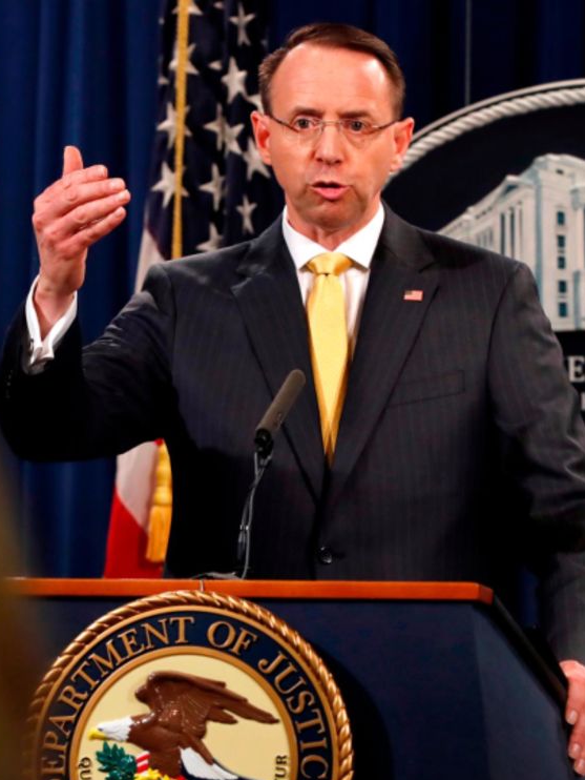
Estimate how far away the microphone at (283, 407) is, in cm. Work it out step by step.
Edges: (299, 369), (256, 454)
Actual size across the line of sight ≈ 12.7 cm
Size in the image = √((299 - 256)² + (454 - 369)²) = 95 px
Focal length ≈ 3520 px
Distance = focal length × actual size / size in the image = 3520 × 12.7 / 95 = 470.6 cm
